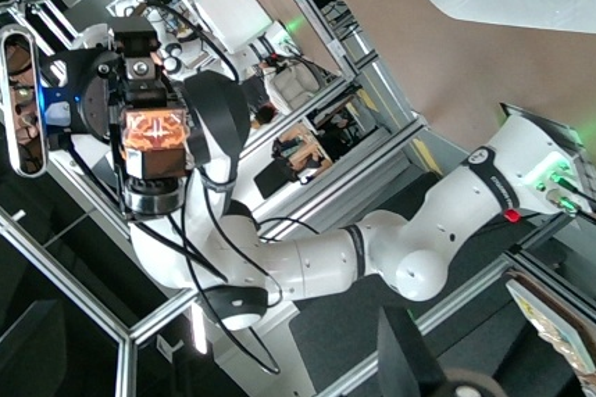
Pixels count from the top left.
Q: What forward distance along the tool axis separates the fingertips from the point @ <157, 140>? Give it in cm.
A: Roughly 24.6 centimeters ahead of the tips.
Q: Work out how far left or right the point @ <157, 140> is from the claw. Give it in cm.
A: Probably 6.5 centimeters left.
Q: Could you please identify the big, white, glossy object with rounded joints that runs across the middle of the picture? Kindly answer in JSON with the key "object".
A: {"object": "robot arm"}
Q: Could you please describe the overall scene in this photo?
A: The photo shows a workshop or lab with a large white jointed robot arm stretching across the view, with black cables running along part of it. Metal frames surround it, and more equipment can be seen in the background. The floor is partly dark and partly brownish.
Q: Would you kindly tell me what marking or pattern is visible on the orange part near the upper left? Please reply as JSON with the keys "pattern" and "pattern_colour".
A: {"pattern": "pale, curving lines", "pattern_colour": "whitish or light pink"}
